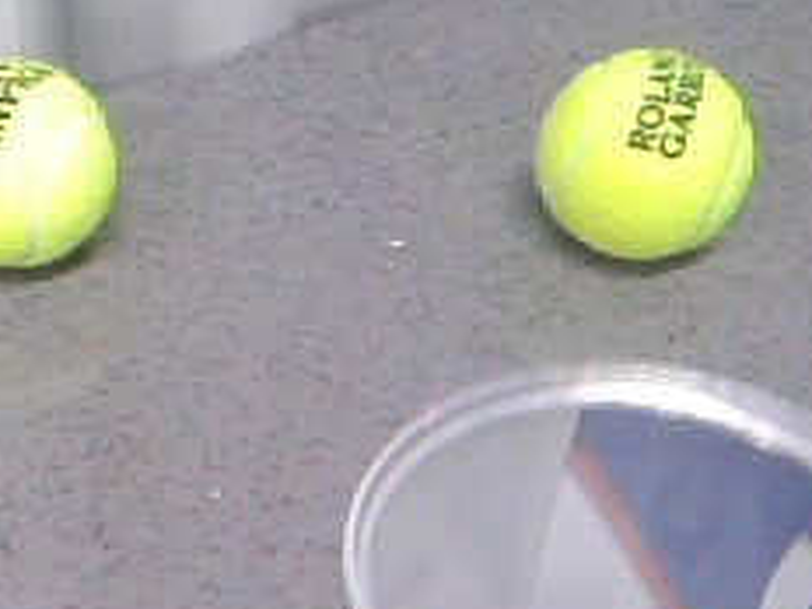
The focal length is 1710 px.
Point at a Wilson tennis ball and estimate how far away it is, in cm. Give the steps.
Position in the image: (649, 138)
Opposite edges: (537, 155), (757, 155)
Size in pixels = 757 - 537 = 220 px
Actual size ≈ 6.7 cm
Depth = focal length · actual size / size in pixels = 1710 · 6.7 / 220 = 52.1 cm
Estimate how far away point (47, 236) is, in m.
0.54
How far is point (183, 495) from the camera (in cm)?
50.4
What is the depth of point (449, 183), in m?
0.60
